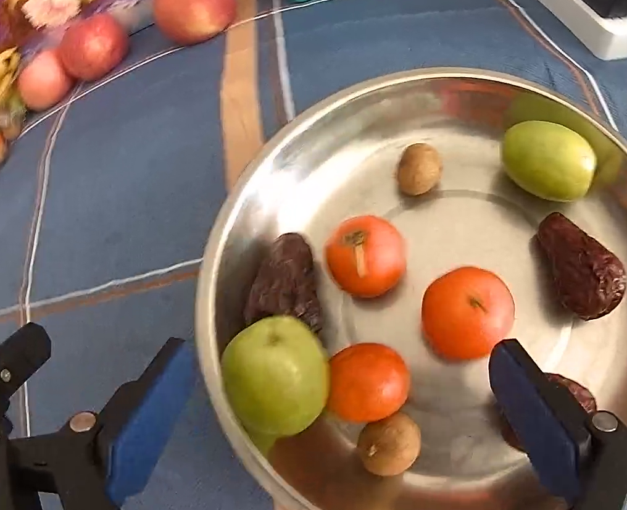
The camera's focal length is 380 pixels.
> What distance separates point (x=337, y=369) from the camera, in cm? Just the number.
14.2
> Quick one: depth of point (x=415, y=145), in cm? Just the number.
18.4
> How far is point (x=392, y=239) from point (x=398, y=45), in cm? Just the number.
15.7
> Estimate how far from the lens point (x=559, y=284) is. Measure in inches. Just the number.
5.7
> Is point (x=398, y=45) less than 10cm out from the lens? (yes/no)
No
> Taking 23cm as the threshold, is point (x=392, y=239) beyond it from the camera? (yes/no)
No
